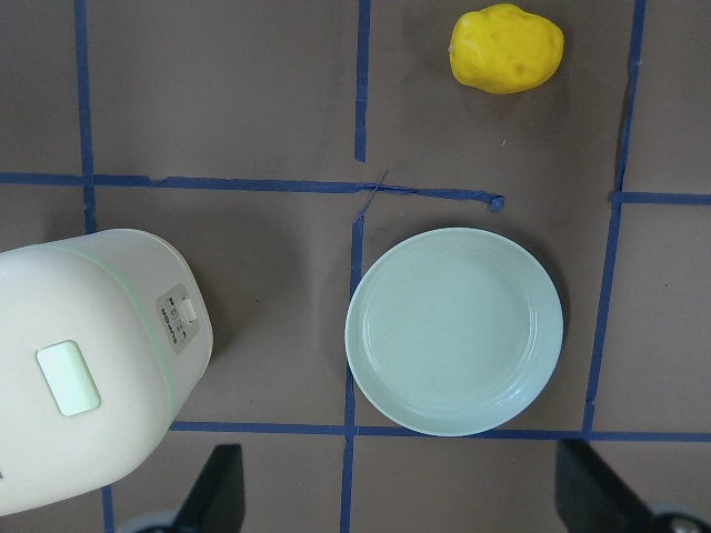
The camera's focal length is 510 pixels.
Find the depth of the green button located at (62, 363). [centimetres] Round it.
30 cm.
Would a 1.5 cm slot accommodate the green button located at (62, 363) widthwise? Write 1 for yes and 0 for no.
0
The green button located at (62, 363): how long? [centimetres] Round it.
4 cm.
